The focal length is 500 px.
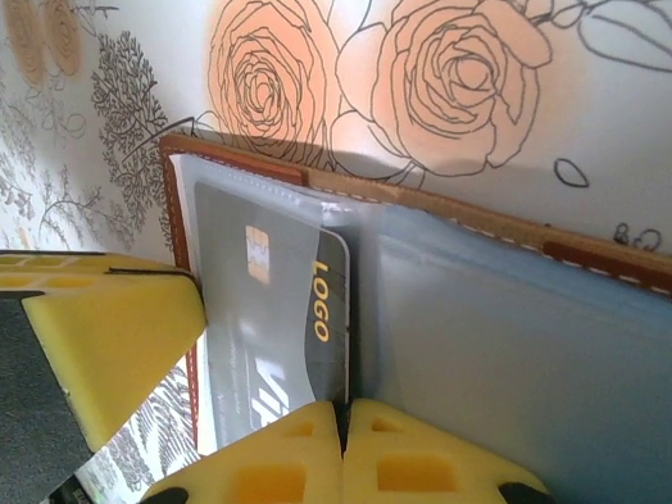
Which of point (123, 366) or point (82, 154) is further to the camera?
point (82, 154)

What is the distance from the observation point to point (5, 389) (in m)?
0.098

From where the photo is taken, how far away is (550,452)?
6.7 cm

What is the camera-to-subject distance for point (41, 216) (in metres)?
0.244

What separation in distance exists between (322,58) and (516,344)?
54 mm

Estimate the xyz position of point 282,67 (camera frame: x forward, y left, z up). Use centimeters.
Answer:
(9.0, 1.0, 3.4)

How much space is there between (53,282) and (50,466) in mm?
39

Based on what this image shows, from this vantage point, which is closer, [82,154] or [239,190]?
[239,190]

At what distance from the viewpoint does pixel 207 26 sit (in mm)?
103

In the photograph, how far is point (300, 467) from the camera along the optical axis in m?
0.070

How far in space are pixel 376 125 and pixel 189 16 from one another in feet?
0.184

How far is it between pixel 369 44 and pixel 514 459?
64mm

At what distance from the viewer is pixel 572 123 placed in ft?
0.191

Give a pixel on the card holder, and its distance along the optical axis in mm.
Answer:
[640,266], 57 mm

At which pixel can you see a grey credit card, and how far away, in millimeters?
[267,302], 107 millimeters

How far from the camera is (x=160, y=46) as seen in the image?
118 mm

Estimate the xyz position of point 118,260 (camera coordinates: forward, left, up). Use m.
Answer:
(0.138, 0.060, -0.002)

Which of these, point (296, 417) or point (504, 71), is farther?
point (296, 417)

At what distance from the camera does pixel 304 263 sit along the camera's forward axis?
0.093 metres
